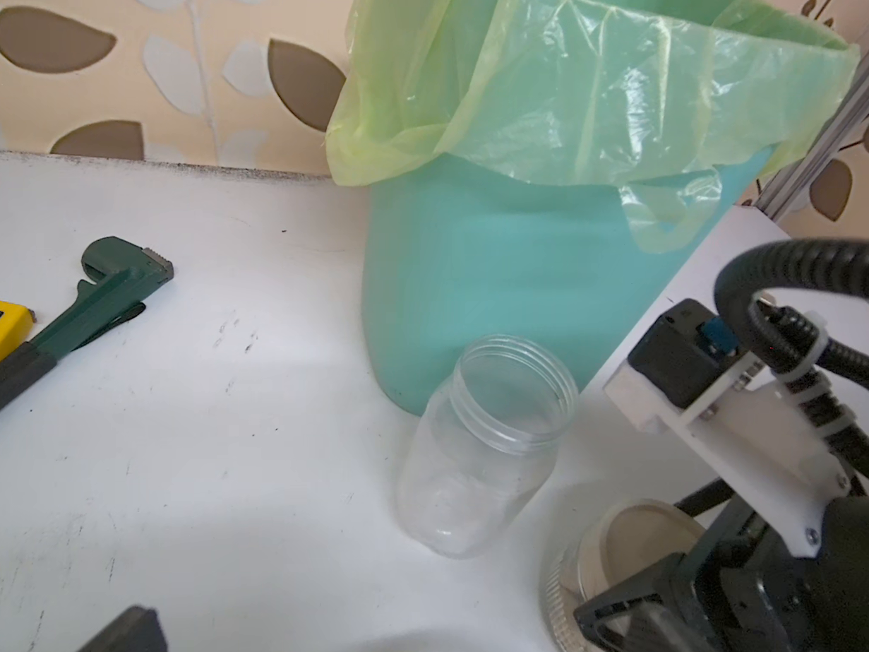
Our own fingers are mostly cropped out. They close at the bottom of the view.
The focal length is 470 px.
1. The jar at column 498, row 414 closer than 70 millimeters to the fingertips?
nope
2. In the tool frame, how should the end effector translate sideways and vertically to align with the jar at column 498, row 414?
right 51 millimeters / down 39 millimeters
